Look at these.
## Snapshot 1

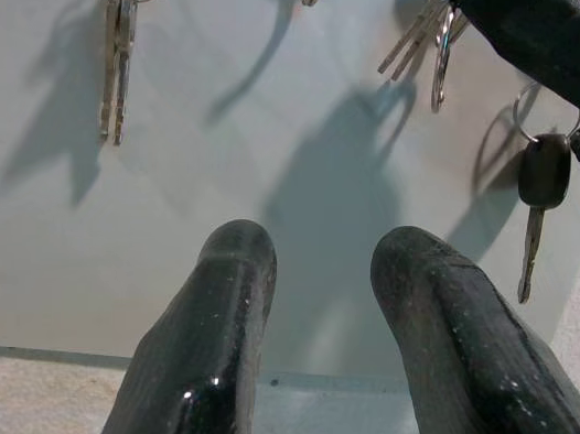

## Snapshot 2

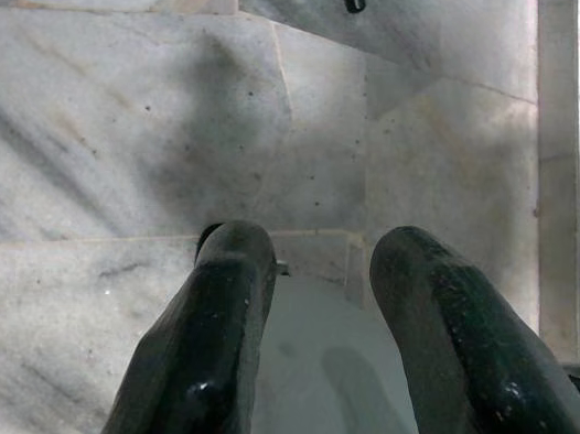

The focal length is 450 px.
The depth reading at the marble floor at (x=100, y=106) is 0.608 meters.
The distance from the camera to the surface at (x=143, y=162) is 0.614 meters.
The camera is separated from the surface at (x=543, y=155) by 0.708 meters.
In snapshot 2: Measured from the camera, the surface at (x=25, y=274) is 0.589 meters away.
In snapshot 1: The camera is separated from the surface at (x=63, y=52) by 0.154 meters.
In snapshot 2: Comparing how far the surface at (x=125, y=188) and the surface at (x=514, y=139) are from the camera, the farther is the surface at (x=514, y=139).
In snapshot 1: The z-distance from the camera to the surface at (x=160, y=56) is 0.162 meters.
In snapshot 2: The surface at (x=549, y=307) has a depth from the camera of 0.692 meters.
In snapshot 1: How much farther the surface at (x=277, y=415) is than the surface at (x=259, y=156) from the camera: 0.045 meters.
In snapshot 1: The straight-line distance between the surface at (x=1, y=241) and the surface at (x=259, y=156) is 0.103 meters.
